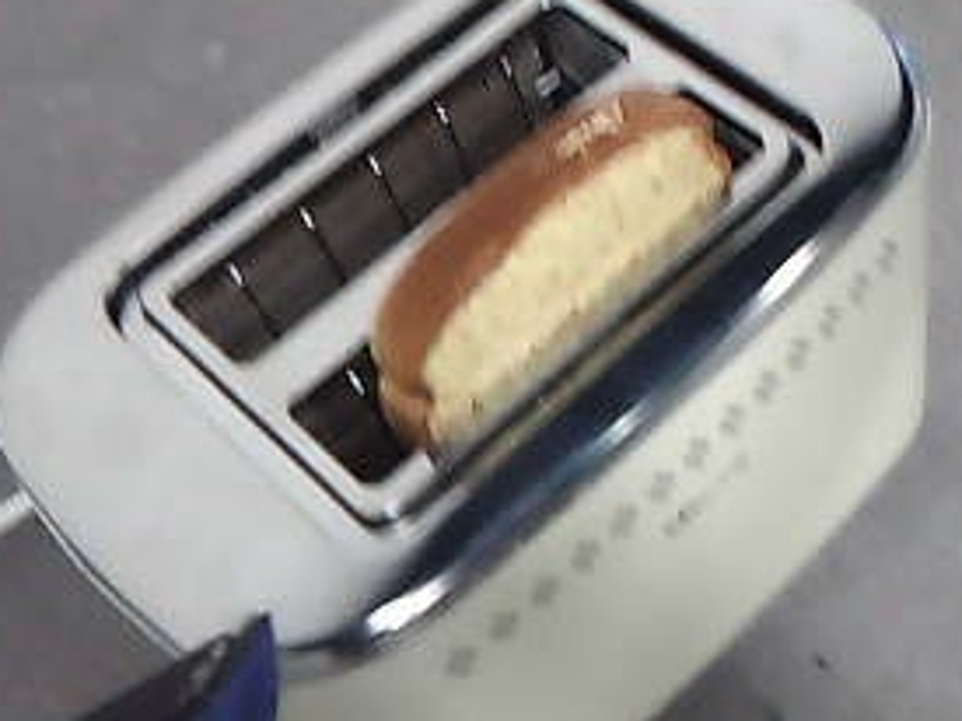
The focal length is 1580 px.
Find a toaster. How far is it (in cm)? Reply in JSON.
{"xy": [487, 607], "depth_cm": 38.4}
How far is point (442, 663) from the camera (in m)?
0.39
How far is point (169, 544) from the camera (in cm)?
38.2
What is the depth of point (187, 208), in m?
0.44
